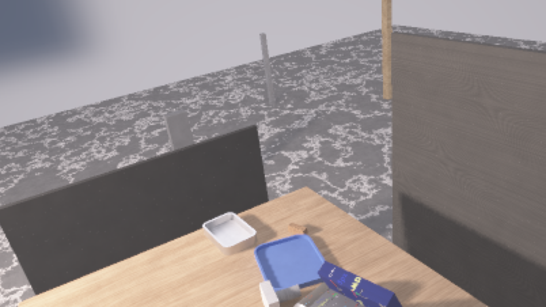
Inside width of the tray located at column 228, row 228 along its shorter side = 8.5 centimetres
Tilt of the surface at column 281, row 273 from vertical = 90 degrees
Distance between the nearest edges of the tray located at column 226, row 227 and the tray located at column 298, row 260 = 3.0 centimetres
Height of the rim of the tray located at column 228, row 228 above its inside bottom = 2.0 centimetres
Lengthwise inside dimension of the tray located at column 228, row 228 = 13.6 centimetres
